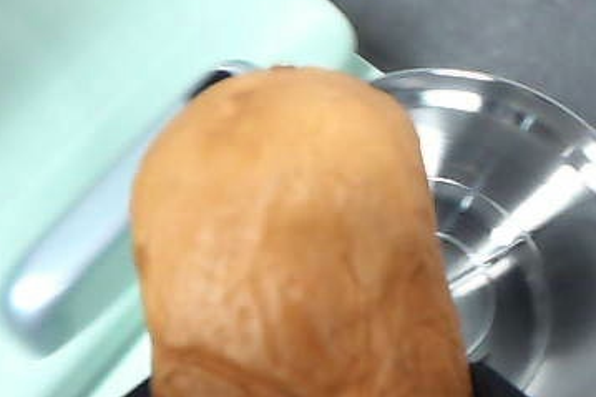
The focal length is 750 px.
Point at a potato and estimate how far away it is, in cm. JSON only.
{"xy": [312, 396], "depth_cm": 10.1}
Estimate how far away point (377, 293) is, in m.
0.105
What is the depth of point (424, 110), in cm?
29.3
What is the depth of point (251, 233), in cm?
10.2
